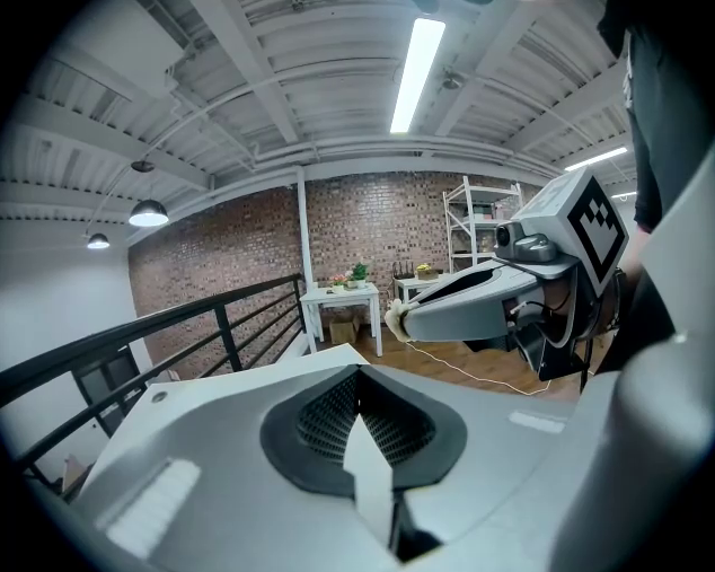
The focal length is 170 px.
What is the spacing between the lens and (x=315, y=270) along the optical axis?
97.95 inches

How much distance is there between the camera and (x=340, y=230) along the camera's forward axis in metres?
2.42

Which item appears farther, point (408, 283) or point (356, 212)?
point (356, 212)

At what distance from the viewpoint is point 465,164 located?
227.4cm

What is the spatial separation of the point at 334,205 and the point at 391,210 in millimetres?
851

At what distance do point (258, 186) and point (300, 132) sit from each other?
1.04m

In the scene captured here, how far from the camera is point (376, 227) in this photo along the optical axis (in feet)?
7.93

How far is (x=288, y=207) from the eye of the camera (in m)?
2.37

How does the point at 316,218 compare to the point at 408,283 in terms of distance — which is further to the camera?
the point at 316,218

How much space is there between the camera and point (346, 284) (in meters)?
1.84

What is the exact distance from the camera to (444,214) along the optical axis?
2388 millimetres

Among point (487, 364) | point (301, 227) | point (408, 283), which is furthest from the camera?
point (301, 227)

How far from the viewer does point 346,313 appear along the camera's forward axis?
2.55 m

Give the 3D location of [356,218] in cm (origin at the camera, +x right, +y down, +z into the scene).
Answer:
(-1.0, -99.1, 239.7)

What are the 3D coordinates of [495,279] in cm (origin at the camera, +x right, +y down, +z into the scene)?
(10.5, -0.5, 10.9)

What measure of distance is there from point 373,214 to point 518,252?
98.41 inches

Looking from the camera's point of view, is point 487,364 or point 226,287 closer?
point 487,364

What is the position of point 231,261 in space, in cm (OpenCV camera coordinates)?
(-208.0, -41.0, 245.7)

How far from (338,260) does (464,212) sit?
2.14m

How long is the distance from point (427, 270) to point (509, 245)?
2094mm

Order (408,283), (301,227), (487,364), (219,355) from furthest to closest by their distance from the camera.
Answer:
(219,355) → (301,227) → (408,283) → (487,364)

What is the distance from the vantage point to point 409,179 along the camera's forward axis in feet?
7.60

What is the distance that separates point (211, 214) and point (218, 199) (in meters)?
0.30
